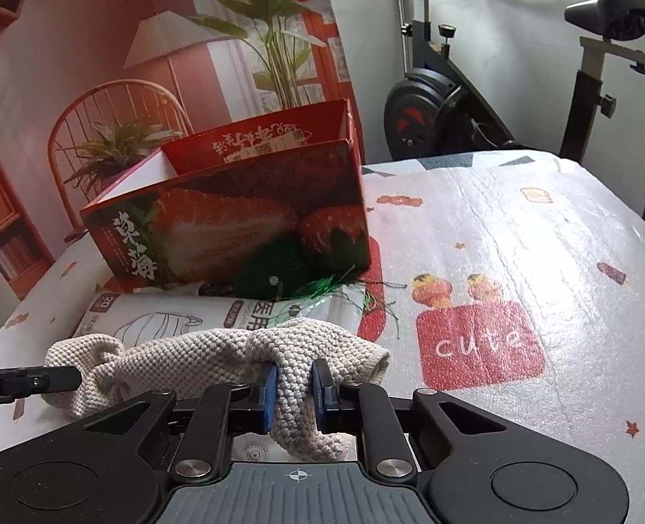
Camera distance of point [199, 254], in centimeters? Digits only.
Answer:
35.0
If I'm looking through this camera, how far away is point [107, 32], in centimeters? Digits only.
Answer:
62.9
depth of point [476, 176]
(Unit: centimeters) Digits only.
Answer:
47.8
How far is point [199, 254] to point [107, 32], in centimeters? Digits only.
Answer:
80.4
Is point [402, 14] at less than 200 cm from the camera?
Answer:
yes
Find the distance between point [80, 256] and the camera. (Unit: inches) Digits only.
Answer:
22.2
